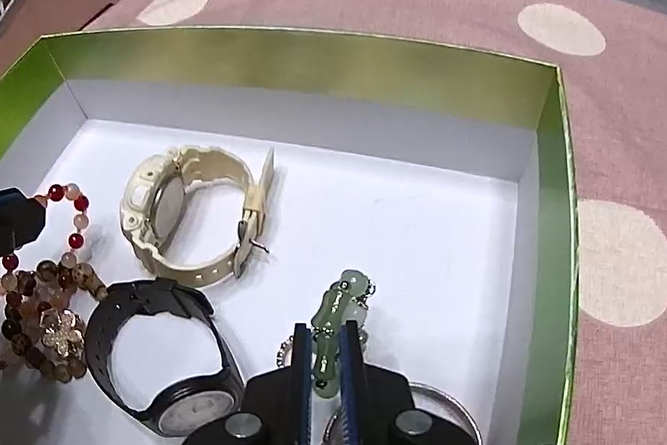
- width of the cream watch at (153, 203) in scene (inches): 2.5
- less depth (the black watch at (186, 405) vs the cream watch at (153, 203)): black watch
- measured distance the cream watch at (153, 203) to the black watch at (186, 405) (inches): 3.4
